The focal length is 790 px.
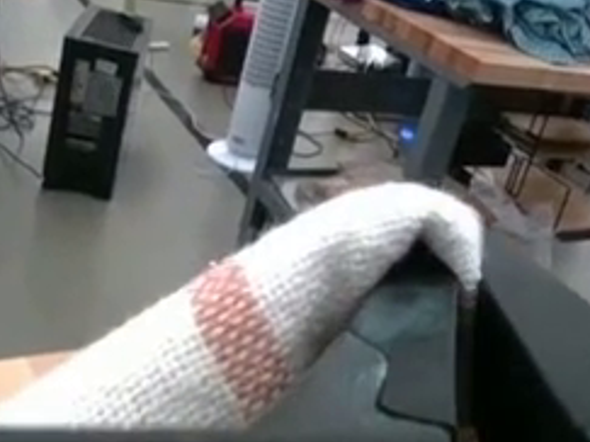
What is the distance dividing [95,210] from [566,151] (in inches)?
60.65

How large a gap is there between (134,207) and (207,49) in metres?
1.366

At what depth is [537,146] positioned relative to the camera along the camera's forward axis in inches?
96.49

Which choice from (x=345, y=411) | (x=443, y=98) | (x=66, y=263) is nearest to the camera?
(x=345, y=411)

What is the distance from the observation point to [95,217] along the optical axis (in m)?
2.582

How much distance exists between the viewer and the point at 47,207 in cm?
256.9

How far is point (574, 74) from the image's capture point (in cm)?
155.6

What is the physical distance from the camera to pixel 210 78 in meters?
3.954

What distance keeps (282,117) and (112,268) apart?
2.256ft

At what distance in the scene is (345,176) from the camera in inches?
86.92

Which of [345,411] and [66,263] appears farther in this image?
[66,263]

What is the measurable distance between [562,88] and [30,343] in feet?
4.526

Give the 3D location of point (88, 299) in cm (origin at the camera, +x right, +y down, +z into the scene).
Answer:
(-54.8, 20.6, 221.8)

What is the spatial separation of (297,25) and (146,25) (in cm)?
90.5

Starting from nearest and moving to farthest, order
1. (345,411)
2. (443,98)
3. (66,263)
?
1. (345,411)
2. (443,98)
3. (66,263)

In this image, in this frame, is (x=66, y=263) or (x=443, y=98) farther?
(x=66, y=263)

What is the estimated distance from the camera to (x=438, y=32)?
1.556m

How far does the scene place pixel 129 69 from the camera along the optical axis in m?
2.519

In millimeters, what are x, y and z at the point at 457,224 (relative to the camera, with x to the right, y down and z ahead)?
(20, 0, 95)

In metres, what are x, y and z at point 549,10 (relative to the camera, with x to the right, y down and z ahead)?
(0.552, -0.453, 1.629)

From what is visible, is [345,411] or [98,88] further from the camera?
[98,88]

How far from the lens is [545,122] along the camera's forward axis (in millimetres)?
2475

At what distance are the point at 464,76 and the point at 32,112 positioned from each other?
2.123m
